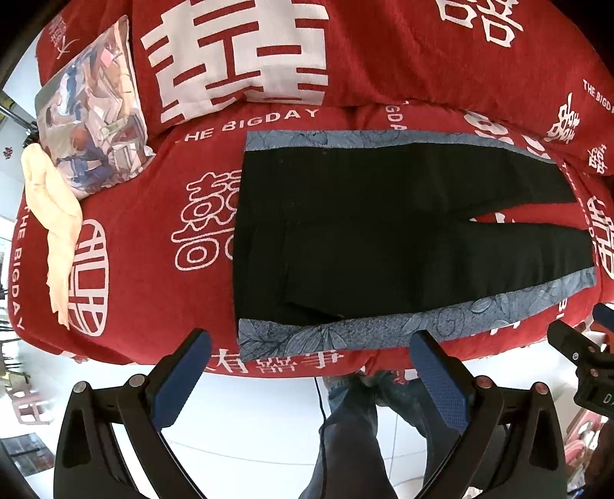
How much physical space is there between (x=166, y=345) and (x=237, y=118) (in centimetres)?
46.7

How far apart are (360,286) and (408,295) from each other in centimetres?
6.6

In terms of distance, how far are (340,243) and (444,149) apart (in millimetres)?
294

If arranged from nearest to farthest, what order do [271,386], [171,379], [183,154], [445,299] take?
[171,379] < [445,299] < [183,154] < [271,386]

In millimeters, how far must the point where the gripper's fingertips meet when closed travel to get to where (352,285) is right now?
178

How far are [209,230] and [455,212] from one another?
1.271 ft

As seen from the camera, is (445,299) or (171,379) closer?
(171,379)

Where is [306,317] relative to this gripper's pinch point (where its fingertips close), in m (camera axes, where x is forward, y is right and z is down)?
(0.172, 0.001, 0.038)

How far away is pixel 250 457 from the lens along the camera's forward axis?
28.17 inches

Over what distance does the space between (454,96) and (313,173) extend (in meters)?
0.405

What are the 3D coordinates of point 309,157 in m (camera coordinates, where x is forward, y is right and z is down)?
(0.373, 0.007, -0.172)

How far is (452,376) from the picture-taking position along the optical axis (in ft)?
0.225

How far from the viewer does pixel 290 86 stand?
14.88 inches

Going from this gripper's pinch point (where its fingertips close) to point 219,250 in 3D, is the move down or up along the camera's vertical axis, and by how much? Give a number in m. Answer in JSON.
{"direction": "up", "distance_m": 0.051}

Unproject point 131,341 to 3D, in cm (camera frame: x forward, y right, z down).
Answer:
(34.9, -33.3, 15.3)

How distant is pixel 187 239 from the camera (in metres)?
0.352

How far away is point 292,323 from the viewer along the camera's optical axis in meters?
0.300

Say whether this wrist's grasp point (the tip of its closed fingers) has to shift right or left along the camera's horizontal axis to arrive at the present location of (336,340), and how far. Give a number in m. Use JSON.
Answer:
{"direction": "right", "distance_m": 0.038}

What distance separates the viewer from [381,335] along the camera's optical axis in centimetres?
28.9

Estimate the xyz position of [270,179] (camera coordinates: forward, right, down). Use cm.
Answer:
(35.8, -5.5, -12.8)

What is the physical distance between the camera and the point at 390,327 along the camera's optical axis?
28.8cm

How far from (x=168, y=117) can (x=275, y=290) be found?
0.444m

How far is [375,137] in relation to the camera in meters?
0.387

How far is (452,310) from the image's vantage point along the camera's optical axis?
290mm

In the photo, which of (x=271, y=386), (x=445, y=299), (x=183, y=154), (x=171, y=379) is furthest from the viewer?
(x=271, y=386)

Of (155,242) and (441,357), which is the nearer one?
(441,357)

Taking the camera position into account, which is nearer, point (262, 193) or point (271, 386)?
point (262, 193)
